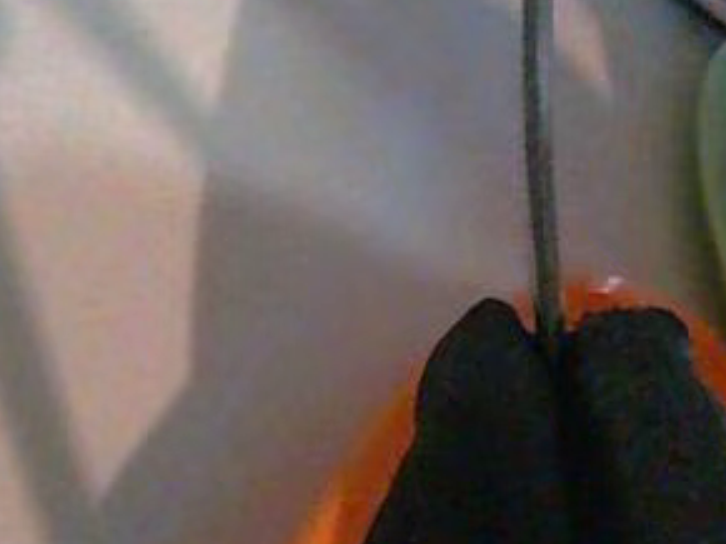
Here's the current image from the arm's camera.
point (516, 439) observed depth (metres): 0.07
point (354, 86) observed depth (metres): 0.19
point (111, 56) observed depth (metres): 0.15
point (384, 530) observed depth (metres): 0.07
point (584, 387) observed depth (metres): 0.08
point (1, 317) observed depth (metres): 0.12
